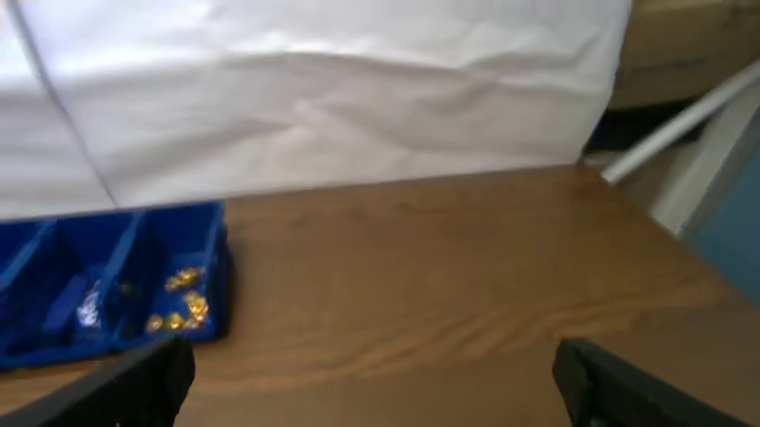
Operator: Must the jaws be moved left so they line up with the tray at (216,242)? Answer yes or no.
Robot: Yes.
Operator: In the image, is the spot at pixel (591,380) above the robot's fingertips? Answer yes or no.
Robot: No.
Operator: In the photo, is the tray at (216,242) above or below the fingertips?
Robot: Above.
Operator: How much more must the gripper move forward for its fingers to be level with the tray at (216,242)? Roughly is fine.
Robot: 0.29 meters.
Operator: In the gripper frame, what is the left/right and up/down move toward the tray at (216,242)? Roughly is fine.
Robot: Left 0.18 meters / down 0.16 meters.
